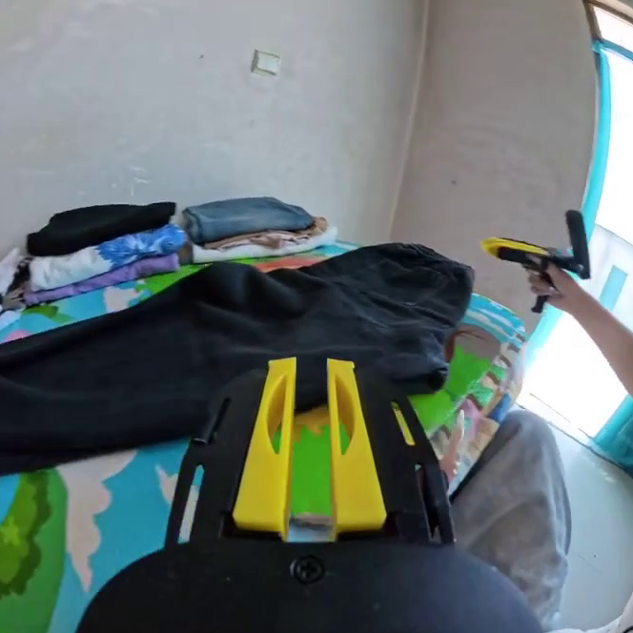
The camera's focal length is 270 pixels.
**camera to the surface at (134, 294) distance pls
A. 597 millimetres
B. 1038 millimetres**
A.

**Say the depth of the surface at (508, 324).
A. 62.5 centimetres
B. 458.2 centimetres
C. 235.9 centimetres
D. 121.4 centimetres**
A.

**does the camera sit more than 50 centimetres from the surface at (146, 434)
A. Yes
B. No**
B.

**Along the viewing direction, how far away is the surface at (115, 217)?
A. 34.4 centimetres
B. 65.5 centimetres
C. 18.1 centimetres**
B.

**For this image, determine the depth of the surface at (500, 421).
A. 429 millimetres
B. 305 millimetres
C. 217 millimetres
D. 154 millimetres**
A.

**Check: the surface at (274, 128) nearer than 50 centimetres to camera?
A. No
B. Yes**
A.

